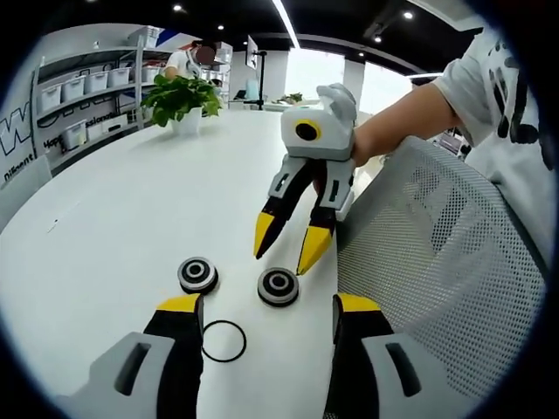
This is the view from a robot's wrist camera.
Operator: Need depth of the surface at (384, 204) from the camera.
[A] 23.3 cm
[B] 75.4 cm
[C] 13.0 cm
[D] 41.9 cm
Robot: [A] 23.3 cm
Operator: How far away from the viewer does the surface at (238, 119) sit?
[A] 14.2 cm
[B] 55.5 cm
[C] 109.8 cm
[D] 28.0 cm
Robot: [C] 109.8 cm
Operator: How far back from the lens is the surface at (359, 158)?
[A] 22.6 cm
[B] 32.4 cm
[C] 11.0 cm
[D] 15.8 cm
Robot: [A] 22.6 cm
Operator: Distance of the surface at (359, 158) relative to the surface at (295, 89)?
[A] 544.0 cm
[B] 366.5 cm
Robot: [A] 544.0 cm
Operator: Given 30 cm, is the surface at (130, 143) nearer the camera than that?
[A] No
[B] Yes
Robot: [A] No
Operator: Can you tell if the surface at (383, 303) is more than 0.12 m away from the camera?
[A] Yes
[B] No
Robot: [A] Yes
